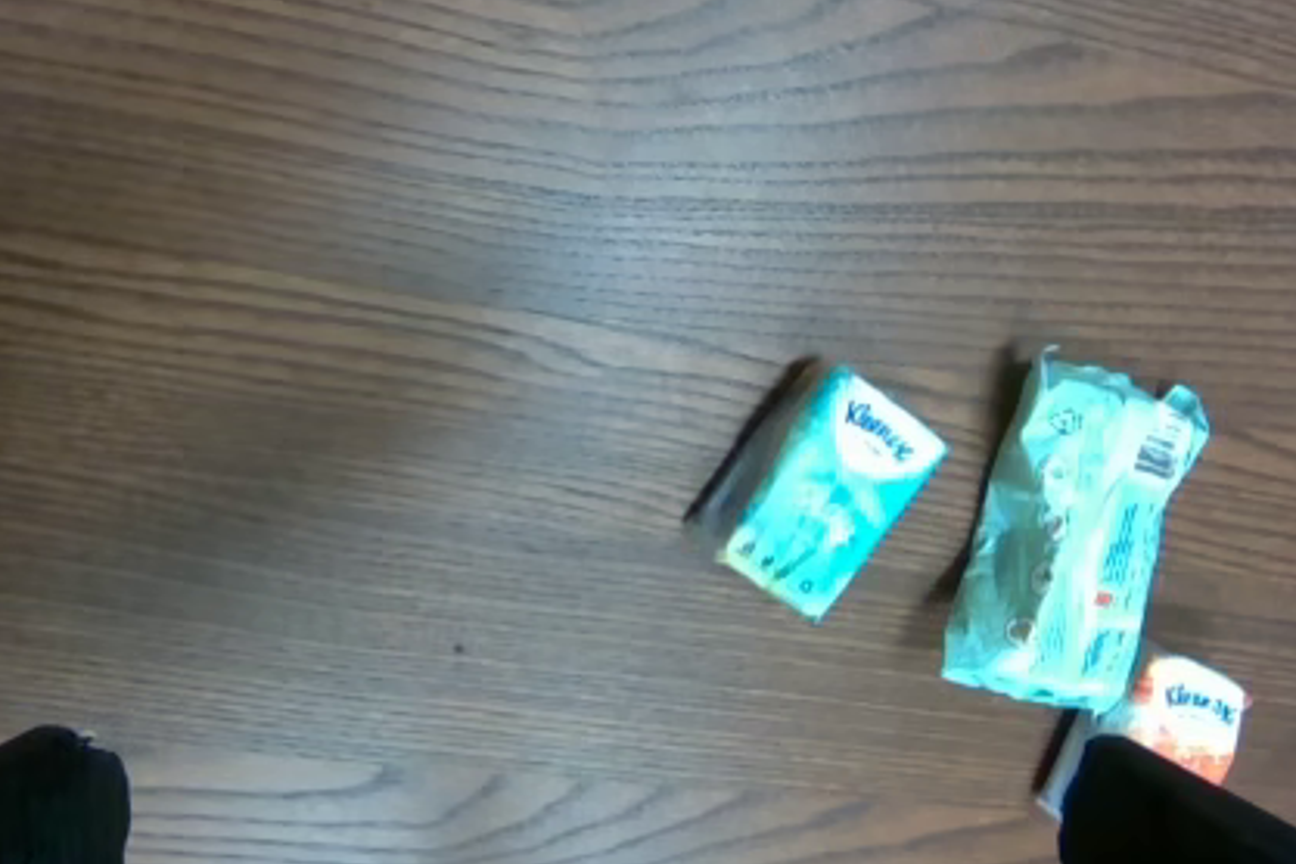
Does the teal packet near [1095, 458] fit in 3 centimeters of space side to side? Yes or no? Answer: no
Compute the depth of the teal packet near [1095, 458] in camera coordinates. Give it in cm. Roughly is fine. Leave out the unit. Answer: 34
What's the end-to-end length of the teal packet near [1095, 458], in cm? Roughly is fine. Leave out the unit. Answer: 12
